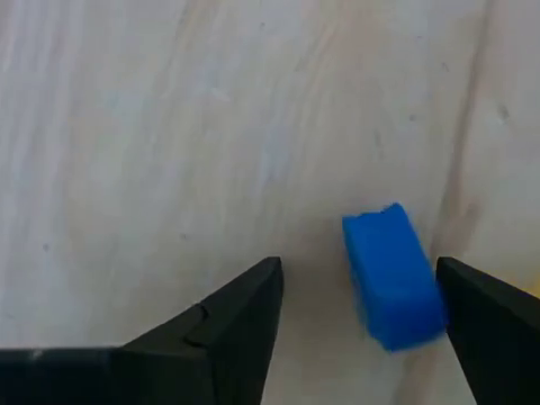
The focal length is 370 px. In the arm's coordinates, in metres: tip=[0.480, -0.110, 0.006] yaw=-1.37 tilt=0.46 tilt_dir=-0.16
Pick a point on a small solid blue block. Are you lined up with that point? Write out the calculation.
Small solid blue block: pixel (393, 280)
Spot straight below the gripper: (356, 269)
Error right in the picture ≈ 0.005 m
Error up in the picture ≈ -0.001 m
Picture right, in the arm's axes = (cos(yaw), sin(yaw)) = (cos(-1.37), sin(-1.37)) = (0.199, -0.980)
Picture up, in the arm's axes = (-sin(yaw), cos(yaw)) = (0.980, 0.199)
Move = error right * picture right + error up * picture up = 0.005 * (0.199, -0.980) + (-0.001) * (0.980, 0.199) = (0.000, -0.005) m
New position = tip + move = (0.480, -0.110) + (0.000, -0.005) = (0.480, -0.115) m
Distance to move = sqrt(0.000^2 + (-0.005)^2) = 0.005 m
Lined up (within 0.02 m)? 0.005 < 0.02, so yes
